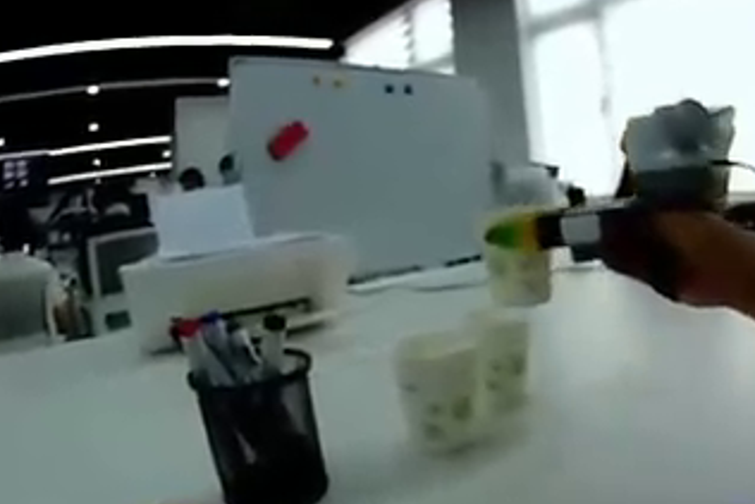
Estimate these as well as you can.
<question>Estimate the real-world distance between the pen holder at pixel (264, 428) and the whiteboard at pixel (390, 166).</question>
<answer>About 119.5 cm, straight-line.</answer>
<question>Tell me how wide the white paper cup at pixel (433, 366) is.</question>
<answer>Maybe 5.8 cm.</answer>
<question>Give me the longest visible dimension of the white paper cup at pixel (433, 366).</question>
<answer>Estimated 9.6 cm.</answer>
